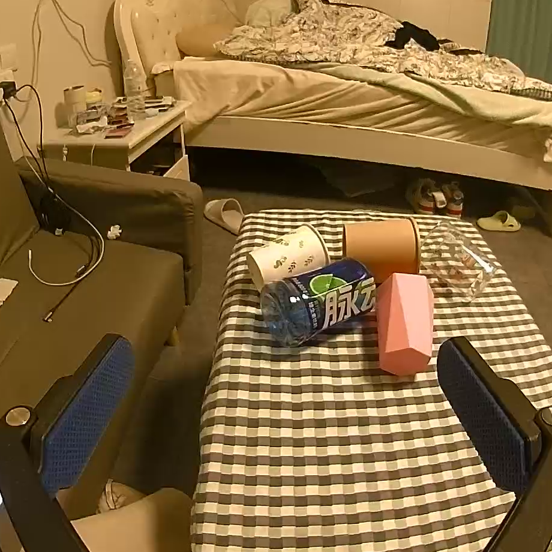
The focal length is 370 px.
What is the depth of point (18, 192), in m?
0.802
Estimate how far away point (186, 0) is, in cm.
170.9
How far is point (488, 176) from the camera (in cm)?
141.0
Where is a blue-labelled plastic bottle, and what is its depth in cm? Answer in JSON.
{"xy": [299, 305], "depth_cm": 34.8}
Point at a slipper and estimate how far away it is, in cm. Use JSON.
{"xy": [503, 221], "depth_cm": 155.3}
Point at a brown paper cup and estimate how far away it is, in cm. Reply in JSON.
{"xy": [386, 246], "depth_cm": 42.1}
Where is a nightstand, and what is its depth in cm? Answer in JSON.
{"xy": [156, 156], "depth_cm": 138.4}
